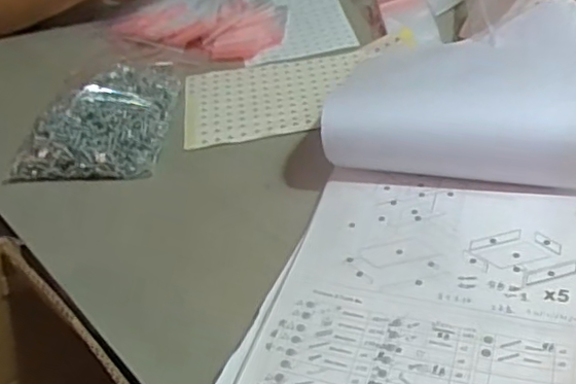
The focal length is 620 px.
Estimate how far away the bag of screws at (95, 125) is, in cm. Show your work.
Edge pixels: (9, 181), (173, 62)
Physical size: about 18.8 cm
Size in the image = sqrt((173 - 9)^2 + (181 - 62)^2) = 203 px
Distance = focal length * physical size / size in the image = 620 * 18.8 / 203 = 57.4 cm
